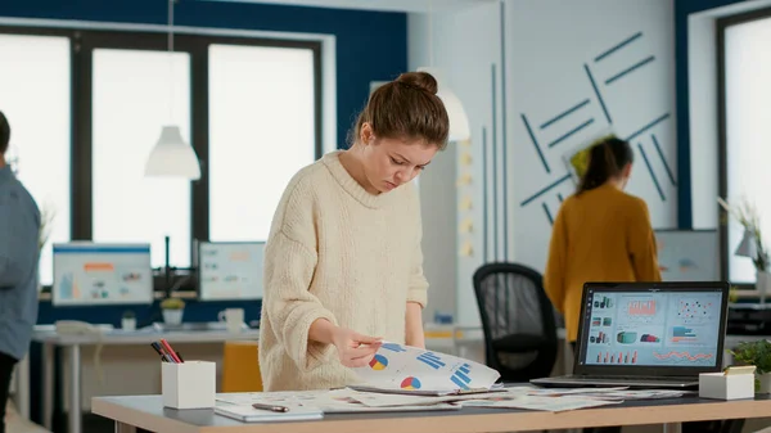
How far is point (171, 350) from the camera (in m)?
2.318
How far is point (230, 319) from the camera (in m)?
6.754
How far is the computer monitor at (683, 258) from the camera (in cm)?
667.2
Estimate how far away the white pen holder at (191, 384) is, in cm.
224.8
